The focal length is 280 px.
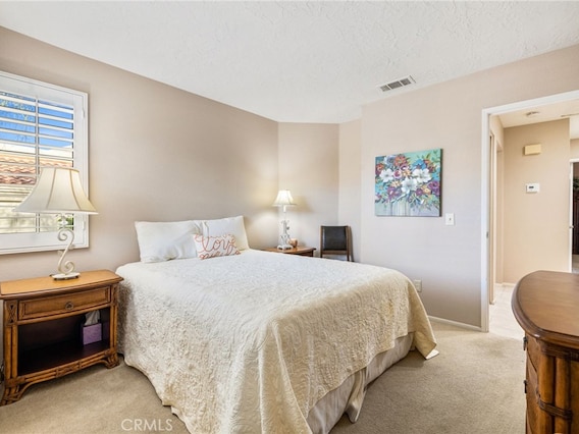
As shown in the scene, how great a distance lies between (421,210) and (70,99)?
11.5 feet

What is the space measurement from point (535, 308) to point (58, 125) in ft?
10.6

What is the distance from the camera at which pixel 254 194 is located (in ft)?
13.1

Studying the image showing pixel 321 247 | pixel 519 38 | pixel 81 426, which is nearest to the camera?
pixel 81 426

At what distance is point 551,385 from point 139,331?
2262 millimetres

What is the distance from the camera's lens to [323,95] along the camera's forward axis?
331 cm

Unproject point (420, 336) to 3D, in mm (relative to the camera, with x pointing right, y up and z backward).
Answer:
(1073, -978, -2288)

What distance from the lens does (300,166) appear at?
4.35 m

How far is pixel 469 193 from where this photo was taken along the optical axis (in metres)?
2.82

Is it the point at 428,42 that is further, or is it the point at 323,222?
the point at 323,222

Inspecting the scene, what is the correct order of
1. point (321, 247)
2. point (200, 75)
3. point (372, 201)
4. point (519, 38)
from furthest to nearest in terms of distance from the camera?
point (321, 247)
point (372, 201)
point (200, 75)
point (519, 38)

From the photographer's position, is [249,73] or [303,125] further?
[303,125]

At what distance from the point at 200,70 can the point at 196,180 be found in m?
1.17

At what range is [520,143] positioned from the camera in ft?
14.3

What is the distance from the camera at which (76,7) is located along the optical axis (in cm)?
193

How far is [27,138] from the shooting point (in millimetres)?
2221

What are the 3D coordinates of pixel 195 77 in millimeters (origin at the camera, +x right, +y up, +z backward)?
(-961, 1424, -2907)

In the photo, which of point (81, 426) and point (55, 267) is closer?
point (81, 426)

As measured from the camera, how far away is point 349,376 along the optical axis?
1645mm

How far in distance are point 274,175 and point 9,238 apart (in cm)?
297

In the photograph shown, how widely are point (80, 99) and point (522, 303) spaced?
3274 mm

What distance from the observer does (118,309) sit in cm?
231

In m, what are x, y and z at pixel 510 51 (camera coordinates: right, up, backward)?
(1.89, 1.42, -2.39)
